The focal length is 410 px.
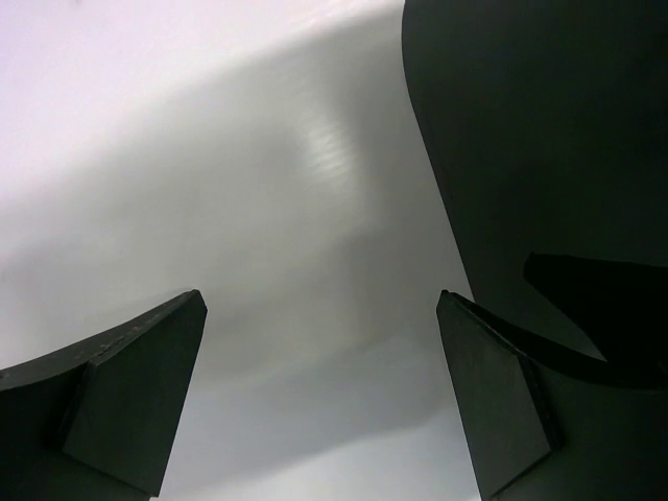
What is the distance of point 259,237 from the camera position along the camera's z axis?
152 mm

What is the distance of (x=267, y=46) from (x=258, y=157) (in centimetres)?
3.8

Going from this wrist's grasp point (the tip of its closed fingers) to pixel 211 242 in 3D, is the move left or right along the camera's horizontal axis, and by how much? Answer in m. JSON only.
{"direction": "left", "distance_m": 0.040}

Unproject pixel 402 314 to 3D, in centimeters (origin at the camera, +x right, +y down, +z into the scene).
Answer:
(2.6, 2.6, 16.5)

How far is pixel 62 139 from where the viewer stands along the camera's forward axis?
0.452ft

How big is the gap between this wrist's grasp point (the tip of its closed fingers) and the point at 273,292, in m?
0.020

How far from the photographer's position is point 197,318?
0.144 metres

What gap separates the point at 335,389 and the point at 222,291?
0.200ft

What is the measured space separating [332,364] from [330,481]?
54 millimetres

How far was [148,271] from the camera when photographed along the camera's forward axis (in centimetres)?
14.9

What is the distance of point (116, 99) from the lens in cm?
13.8

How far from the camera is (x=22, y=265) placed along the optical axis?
0.470ft

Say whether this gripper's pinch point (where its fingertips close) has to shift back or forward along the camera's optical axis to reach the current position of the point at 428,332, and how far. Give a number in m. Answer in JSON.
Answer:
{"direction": "forward", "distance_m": 0.019}

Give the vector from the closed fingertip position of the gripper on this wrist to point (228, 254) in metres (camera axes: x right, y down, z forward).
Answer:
(-0.034, -0.017, 0.003)

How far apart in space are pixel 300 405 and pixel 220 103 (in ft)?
0.393

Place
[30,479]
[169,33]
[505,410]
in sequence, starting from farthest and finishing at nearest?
1. [169,33]
2. [505,410]
3. [30,479]

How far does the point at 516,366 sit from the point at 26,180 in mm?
161

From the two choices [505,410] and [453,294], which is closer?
[505,410]

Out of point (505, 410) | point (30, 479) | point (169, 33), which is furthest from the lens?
point (169, 33)

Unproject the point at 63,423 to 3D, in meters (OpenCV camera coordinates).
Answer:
(-0.050, 0.031, 0.074)

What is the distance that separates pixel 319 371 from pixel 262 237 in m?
0.059

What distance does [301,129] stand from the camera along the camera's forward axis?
0.484 feet

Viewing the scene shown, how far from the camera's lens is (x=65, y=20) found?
132 millimetres

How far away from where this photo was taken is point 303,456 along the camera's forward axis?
0.171 meters

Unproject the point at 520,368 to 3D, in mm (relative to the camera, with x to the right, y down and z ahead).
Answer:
(38, 25, 85)

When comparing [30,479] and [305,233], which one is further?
[305,233]

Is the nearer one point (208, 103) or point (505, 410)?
point (505, 410)
